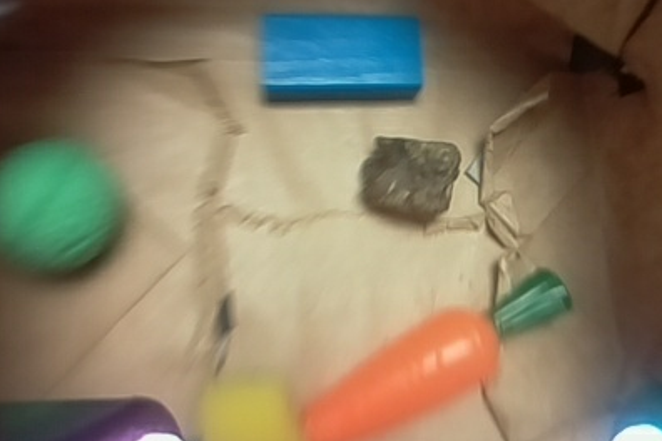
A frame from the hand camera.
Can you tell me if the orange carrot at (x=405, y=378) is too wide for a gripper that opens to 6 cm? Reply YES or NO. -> NO
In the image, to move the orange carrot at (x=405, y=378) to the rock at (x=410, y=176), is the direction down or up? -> up
